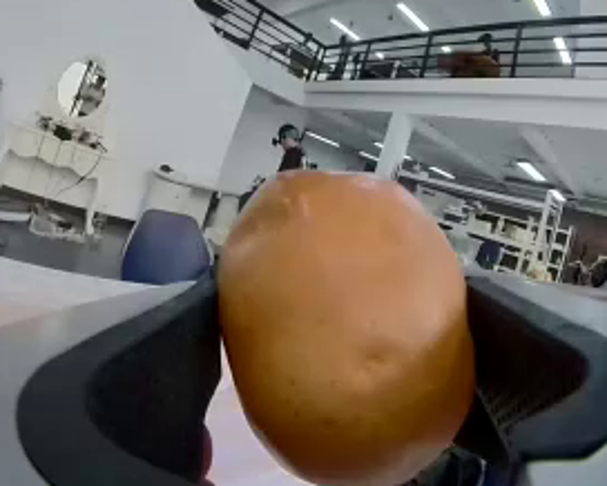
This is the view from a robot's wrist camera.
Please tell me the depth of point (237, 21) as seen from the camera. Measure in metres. 4.614 metres
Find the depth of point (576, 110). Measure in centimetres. 236.1 centimetres
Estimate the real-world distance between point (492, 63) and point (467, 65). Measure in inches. 13.4 inches
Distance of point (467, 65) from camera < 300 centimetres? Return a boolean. false
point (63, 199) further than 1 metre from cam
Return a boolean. true
